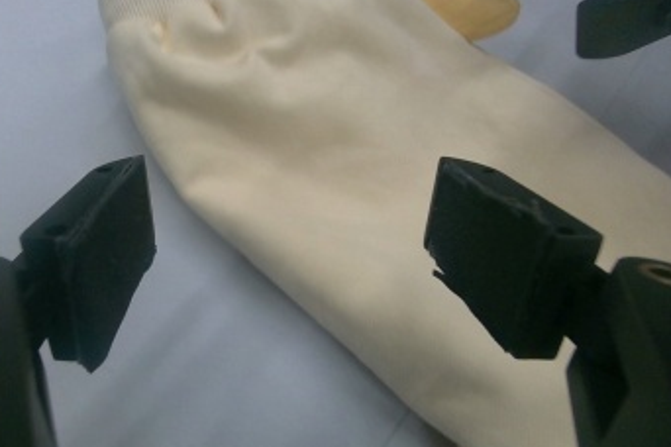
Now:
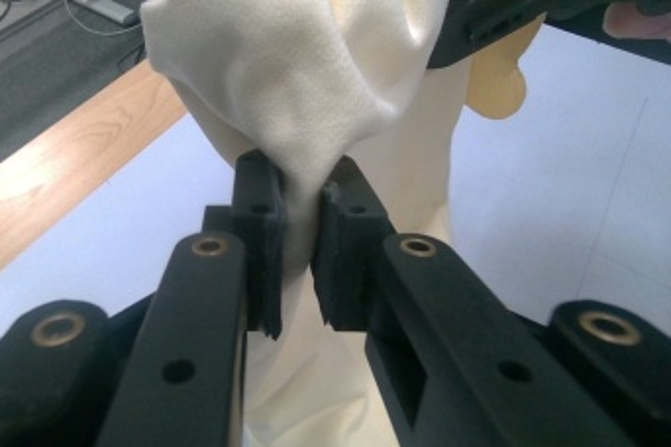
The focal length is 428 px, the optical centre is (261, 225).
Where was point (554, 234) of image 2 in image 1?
[574, 78]
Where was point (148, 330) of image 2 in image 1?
on the gripper
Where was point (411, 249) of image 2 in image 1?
on the gripper
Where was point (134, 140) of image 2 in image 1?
out of view
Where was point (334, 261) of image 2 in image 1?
on the gripper
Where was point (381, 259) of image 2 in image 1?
on the gripper
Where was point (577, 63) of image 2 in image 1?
out of view
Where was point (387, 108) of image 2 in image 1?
moved
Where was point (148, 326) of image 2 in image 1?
on the gripper
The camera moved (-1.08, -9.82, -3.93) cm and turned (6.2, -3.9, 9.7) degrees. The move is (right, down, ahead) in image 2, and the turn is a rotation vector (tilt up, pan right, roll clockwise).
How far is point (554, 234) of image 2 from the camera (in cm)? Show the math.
In image 1: (574, 78)
Lens distortion: small
Corrected for the turn = (574, 78) rotated by (-6.2, 3.9, -9.7) degrees = (581, 69)
Parallax in y = 69 - 234 = -165 px
Pixels from centre = 69 - 225 = -156 px
Depth = (focal length × move down - pixels from centre × move ahead) / parallax = (428 × (-9.82) - (-156) × (-3.93)) / (-165) = (-4202.96 - 613.08) / (-165) = -4816.04 / (-165) = 29.2 cm
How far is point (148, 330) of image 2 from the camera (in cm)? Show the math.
In image 1: it moves with the camera, so can't triangulate
Depth ≈ 5.9 cm
